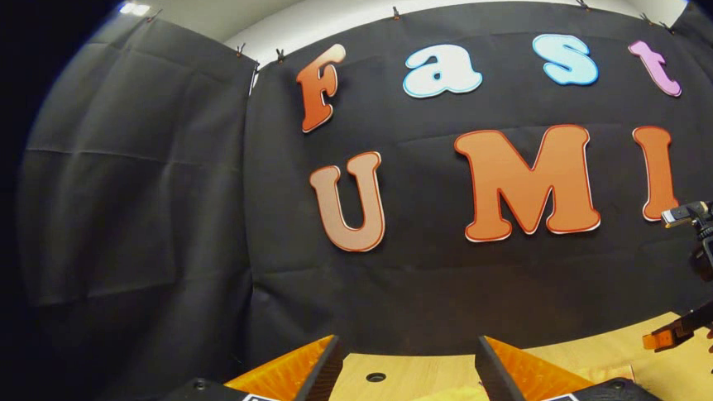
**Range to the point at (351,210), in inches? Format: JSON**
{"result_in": 32.2}

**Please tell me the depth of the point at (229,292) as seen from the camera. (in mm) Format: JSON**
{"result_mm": 841}

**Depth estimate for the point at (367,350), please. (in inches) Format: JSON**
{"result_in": 29.9}

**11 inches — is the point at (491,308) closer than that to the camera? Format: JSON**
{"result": false}

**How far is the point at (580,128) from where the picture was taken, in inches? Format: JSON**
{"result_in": 20.9}

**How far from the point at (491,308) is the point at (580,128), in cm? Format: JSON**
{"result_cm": 66.2}

